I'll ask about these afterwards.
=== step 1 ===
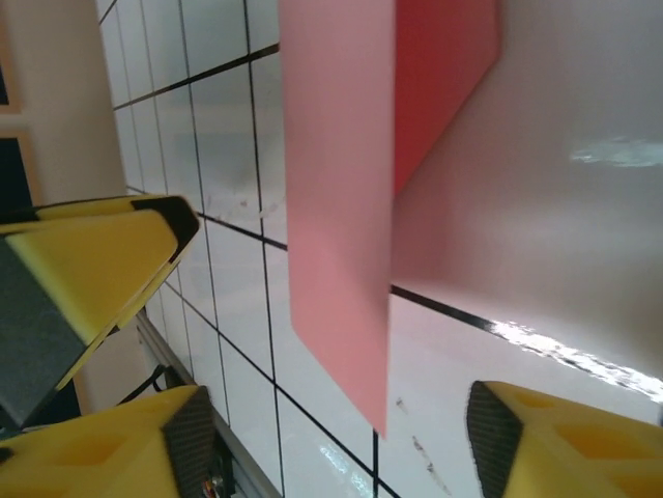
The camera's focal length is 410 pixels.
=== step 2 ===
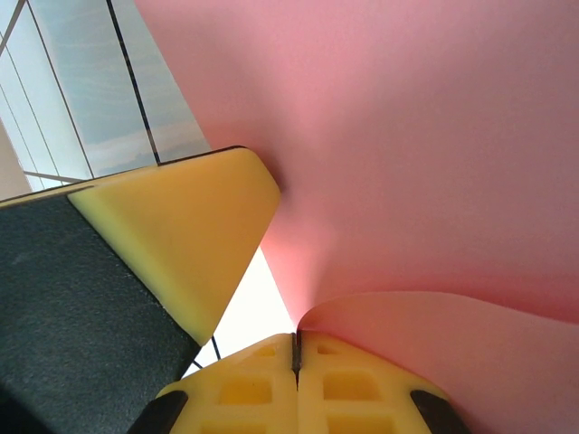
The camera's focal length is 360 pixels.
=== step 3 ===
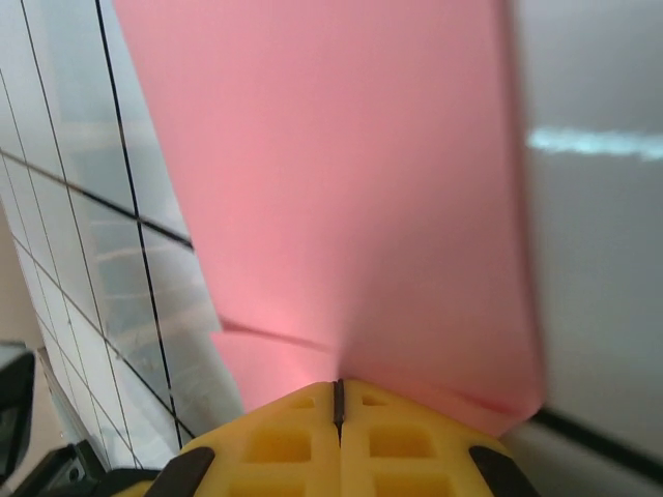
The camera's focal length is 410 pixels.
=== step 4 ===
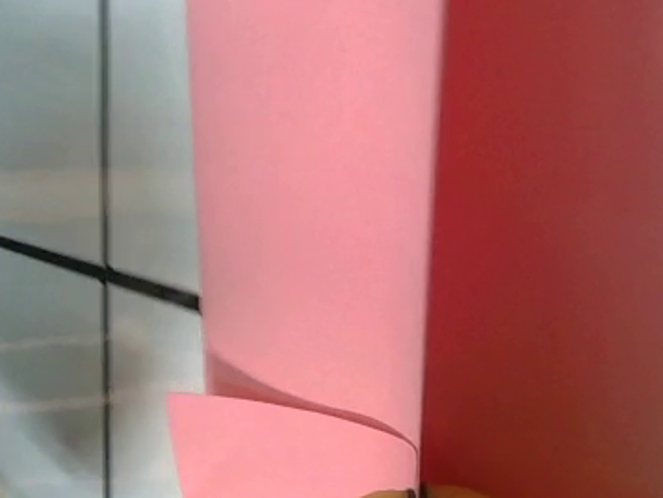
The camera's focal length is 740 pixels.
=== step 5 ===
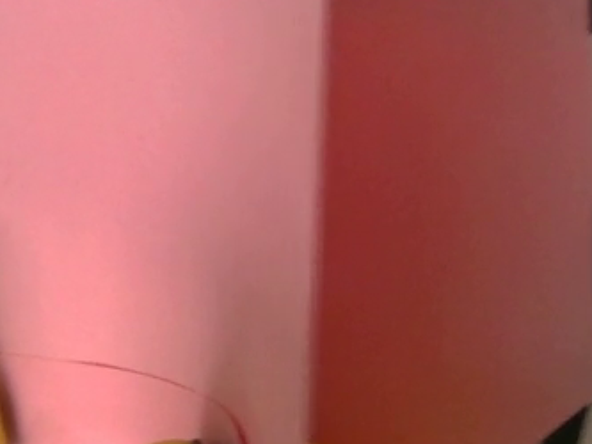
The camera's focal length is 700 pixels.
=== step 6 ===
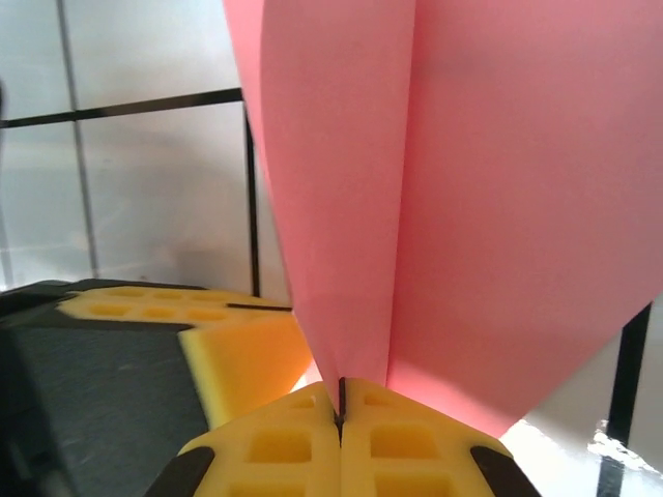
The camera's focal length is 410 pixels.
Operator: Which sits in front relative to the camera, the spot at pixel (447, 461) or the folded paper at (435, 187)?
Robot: The closer one is the spot at pixel (447, 461).
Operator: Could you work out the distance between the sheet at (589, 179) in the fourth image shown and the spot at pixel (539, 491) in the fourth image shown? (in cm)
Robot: I get 3.7 cm.
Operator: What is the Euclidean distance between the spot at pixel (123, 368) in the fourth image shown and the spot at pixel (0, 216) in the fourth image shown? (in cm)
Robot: approx 9.2 cm
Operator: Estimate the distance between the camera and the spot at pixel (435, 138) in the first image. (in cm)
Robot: Approximately 13.1 cm.
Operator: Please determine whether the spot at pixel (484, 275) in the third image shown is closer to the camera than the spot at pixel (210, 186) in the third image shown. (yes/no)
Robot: yes
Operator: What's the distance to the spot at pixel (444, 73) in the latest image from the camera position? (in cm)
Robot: It's about 9.0 cm away.
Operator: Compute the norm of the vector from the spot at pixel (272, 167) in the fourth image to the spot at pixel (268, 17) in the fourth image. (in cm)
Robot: It's about 2.4 cm.
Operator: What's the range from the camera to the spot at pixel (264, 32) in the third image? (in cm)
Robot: Its depth is about 8.2 cm.
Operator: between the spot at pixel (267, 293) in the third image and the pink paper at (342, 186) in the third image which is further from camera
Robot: My answer is the spot at pixel (267, 293) in the third image.
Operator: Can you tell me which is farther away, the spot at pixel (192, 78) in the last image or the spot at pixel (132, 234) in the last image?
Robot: The spot at pixel (132, 234) in the last image lies farther out.
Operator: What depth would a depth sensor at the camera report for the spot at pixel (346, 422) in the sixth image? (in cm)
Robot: Depth: 7.1 cm.
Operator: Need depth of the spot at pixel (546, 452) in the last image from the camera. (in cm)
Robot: 9.3 cm, roughly.
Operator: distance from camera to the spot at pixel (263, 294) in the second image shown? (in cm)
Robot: 11.5 cm, roughly.
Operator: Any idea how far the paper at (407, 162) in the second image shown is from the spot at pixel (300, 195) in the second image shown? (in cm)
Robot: Roughly 2.9 cm in a straight line.
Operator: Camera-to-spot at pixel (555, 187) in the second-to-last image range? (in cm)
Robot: 7.7 cm.
